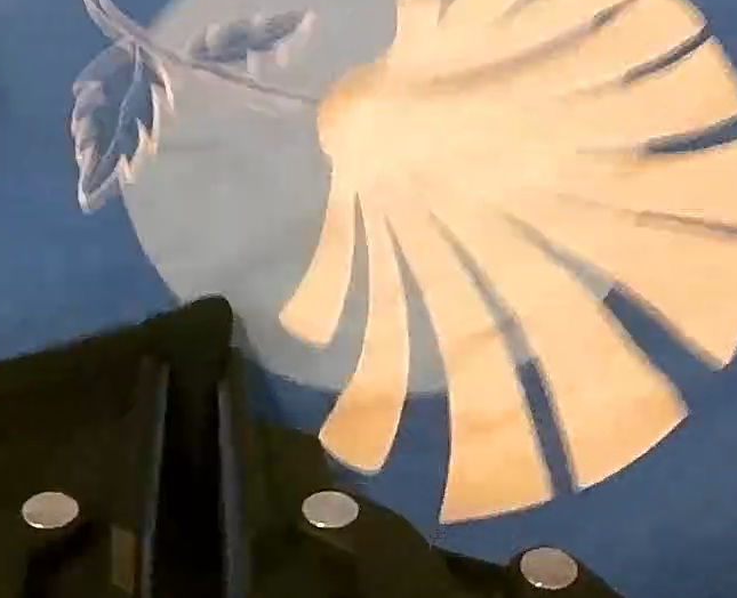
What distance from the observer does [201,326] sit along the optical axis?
0.430 ft

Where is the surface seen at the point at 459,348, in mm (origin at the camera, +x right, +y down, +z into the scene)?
(18, 10, 135)

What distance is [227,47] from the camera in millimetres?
155

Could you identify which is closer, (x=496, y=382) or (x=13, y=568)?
(x=13, y=568)

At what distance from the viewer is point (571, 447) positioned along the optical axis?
129mm

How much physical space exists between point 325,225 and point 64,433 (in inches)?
2.59

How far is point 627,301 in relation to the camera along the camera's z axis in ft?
0.45

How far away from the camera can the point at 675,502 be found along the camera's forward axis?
4.91 inches

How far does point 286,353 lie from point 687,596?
0.10m

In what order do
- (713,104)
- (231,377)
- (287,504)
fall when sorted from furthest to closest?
(713,104) > (231,377) > (287,504)

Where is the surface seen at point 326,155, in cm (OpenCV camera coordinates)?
(-0.9, -3.0, 14.6)

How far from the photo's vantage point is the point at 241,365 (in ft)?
0.41

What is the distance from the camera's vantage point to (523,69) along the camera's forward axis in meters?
0.15

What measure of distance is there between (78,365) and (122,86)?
0.07 meters

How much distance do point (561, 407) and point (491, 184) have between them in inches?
1.86

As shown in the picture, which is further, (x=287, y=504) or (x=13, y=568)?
(x=287, y=504)

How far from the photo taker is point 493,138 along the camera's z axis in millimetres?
146

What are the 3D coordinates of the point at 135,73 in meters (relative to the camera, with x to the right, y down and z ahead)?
(-0.054, -0.054, 0.155)

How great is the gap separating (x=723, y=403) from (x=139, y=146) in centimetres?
13.7

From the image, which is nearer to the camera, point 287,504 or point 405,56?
point 287,504

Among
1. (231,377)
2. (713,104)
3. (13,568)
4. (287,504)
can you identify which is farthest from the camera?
(713,104)

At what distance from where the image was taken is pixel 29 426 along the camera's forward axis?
0.12 metres

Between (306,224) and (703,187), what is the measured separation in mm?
87
